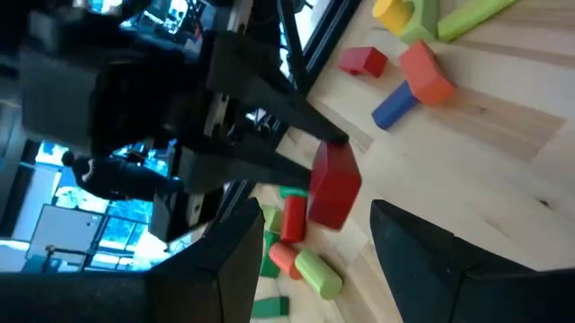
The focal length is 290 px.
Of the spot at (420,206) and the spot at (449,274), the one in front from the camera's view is the spot at (449,274).
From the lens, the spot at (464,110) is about 0.267 m away.
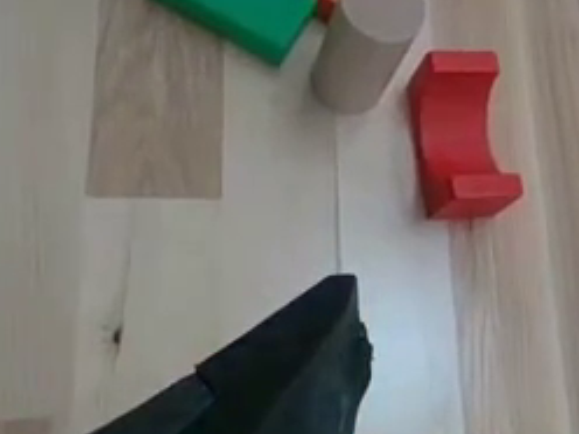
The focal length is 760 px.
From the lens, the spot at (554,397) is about 0.284 m away.
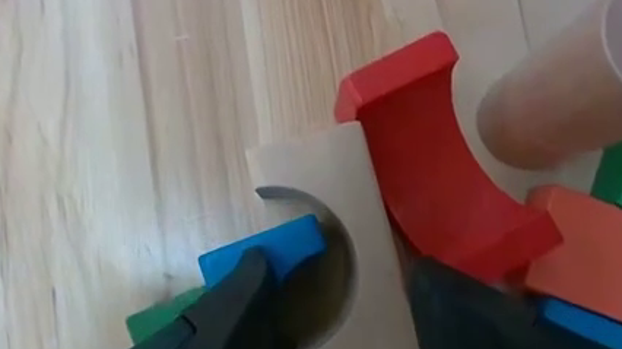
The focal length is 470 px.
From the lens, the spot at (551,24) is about 0.129 m away.
